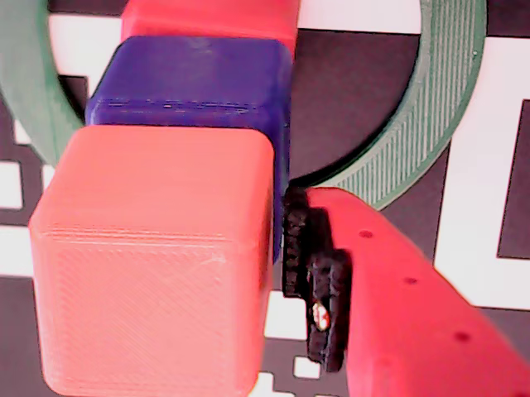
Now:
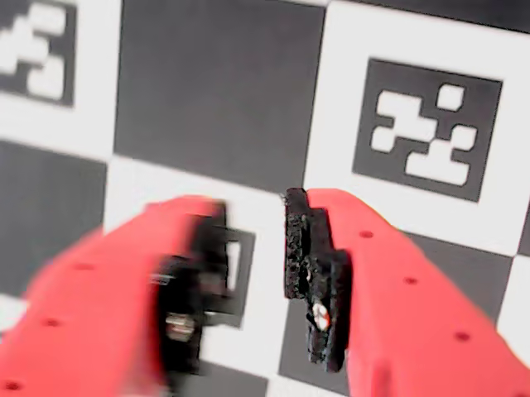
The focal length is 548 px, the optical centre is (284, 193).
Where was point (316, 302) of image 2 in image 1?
on the gripper
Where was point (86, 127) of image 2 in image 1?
out of view
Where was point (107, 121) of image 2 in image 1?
out of view
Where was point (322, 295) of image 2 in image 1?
on the gripper
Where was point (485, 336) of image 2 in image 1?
on the gripper
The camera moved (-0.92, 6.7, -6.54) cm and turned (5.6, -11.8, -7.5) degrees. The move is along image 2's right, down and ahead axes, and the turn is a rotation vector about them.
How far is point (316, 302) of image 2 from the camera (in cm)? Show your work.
In image 1: it moves with the camera, so can't triangulate
Depth by eye ≈ 10.0 cm
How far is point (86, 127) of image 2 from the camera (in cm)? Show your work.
In image 1: out of view, so can't triangulate
Depth by eye ≈ 28.7 cm
